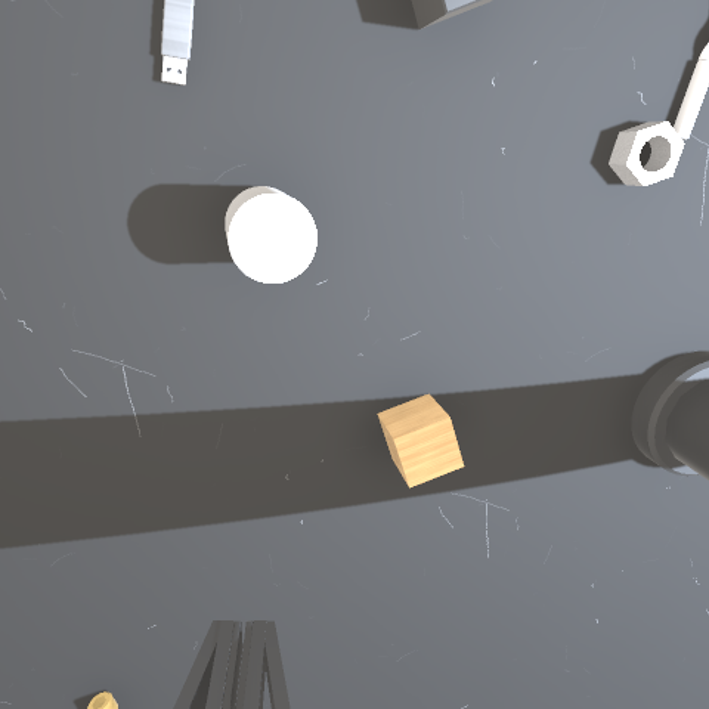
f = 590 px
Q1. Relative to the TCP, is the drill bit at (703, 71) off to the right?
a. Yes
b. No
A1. a. Yes

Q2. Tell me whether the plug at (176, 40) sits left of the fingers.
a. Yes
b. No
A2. a. Yes

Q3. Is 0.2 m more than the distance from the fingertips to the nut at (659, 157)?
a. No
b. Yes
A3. a. No

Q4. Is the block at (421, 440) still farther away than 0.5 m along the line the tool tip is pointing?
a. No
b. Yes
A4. a. No

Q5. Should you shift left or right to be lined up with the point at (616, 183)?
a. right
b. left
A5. a. right

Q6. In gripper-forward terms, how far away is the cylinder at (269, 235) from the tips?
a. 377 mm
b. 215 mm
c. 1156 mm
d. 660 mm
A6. b. 215 mm

